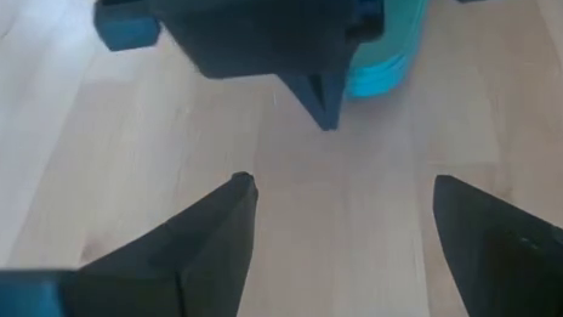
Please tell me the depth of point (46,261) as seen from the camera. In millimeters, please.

Around 243 mm

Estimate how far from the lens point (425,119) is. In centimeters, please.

Around 23.8 cm

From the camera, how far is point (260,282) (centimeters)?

Around 21.8 cm

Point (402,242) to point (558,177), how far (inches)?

Around 3.6 in

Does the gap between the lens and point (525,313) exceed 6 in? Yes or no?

No

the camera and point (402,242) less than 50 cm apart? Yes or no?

Yes

